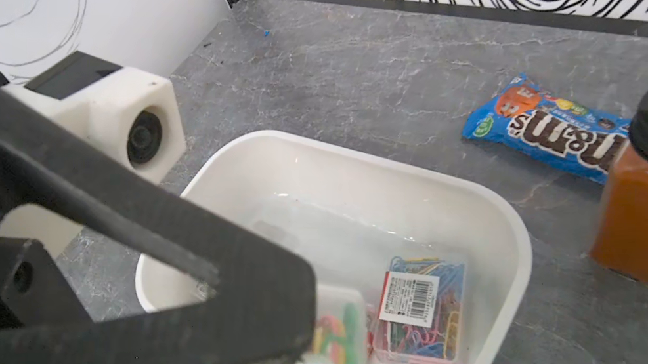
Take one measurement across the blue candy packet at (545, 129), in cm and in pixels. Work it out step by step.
True span ≈ 4.5 cm
Edge pixels: (536, 159), (556, 98)
Apparent span = √((556 - 536)² + (159 - 98)²) = 64 px
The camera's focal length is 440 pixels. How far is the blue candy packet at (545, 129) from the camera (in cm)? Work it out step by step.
Depth = focal length · true span / apparent span = 440 · 4.5 / 64 = 30.9 cm
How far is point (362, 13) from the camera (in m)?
0.496
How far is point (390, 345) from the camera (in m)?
0.270
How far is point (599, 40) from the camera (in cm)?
34.8
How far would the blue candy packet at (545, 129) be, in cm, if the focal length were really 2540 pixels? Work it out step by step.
Depth = focal length · true span / apparent span = 2540 · 4.5 / 64 = 178.6 cm
